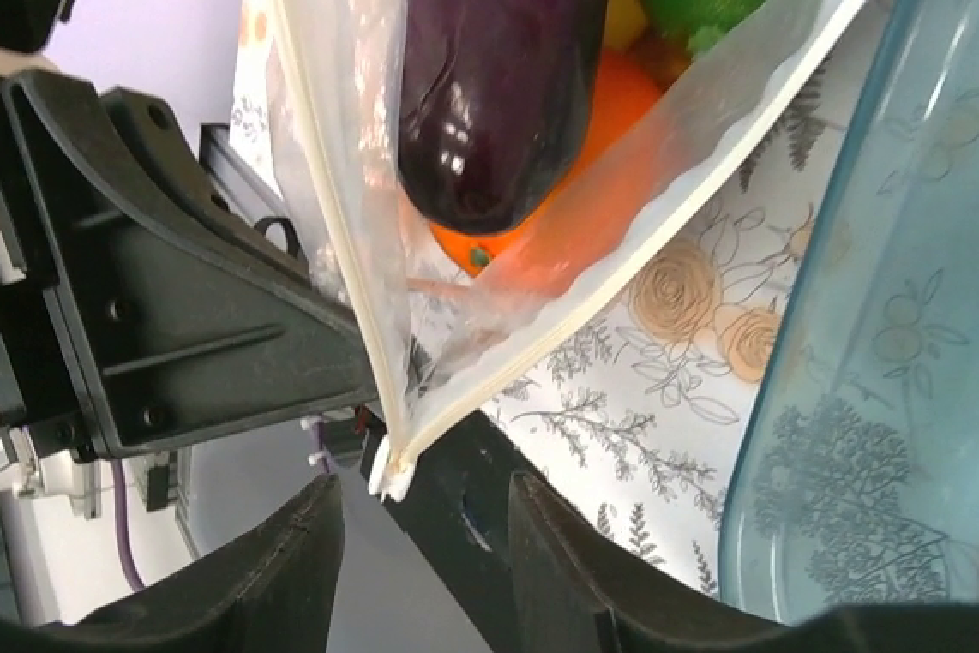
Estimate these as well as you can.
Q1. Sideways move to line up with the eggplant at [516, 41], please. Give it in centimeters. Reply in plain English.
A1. Measured sideways from the fingers, the position of the eggplant at [516, 41] is 1.8 centimeters to the right.

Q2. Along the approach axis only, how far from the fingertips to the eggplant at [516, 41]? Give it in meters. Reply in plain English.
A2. The fingertips would draw level with the eggplant at [516, 41] after a forward move of 0.060 meters.

